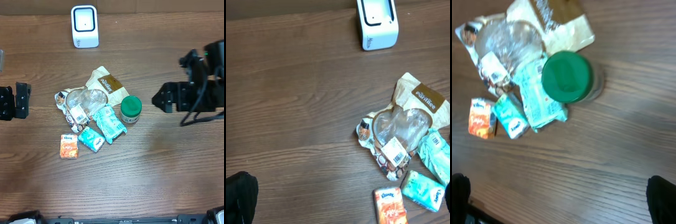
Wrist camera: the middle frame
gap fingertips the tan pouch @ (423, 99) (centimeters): 39.4
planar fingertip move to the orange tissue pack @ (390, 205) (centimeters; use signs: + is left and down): [-7.6, +25.5]
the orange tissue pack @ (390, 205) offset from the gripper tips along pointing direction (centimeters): 19.5
